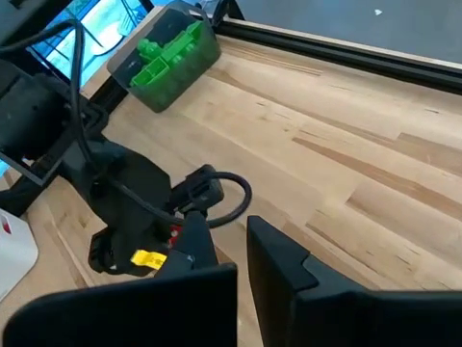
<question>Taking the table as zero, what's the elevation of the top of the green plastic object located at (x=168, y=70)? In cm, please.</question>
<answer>~7.8 centimeters</answer>
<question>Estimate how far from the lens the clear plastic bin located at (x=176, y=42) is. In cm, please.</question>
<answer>~56.5 centimeters</answer>
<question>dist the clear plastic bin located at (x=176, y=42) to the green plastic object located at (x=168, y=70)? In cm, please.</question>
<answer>~5.7 centimeters</answer>
